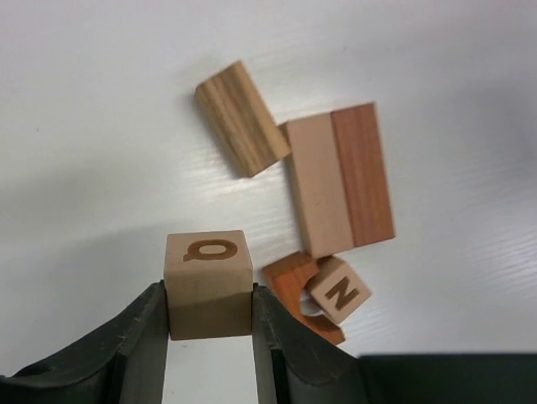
Q: Would a robot that believes the wood blocks is further right than the lettered cube seen at (208, 266) in this view be mistaken?
A: no
Q: To shift a zoomed-in viewing window from the wood blocks over to the lettered cube seen at (208, 266), would the window move right or left?
A: left
Q: If a background remover erased everything farther away than the nearer of the wood blocks and the lettered cube seen at (208, 266), would the wood blocks be erased?
A: yes
